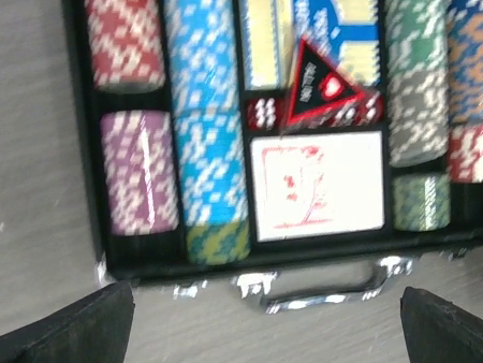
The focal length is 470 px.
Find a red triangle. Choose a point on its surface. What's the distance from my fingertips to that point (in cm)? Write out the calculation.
Where the fingertips would meet: at (263, 293), depth: about 14.9 cm
Red triangle: at (322, 90), depth: about 29.6 cm
Forward = object depth - fingertip depth = 29.6 - 14.9 = 14.7 cm
Right of the fingertips: about 3.4 cm
Down from the fingertips: about -11.1 cm
Total distance = sqrt(forward^2 + right^2 + down^2) = sqrt(14.7^2 + 3.4^2 + (-11.1)^2) = 18.7 cm
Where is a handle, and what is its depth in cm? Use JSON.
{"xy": [392, 266], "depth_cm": 32.7}
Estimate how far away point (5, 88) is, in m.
0.285
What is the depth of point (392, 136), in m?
0.317
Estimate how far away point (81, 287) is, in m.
0.310
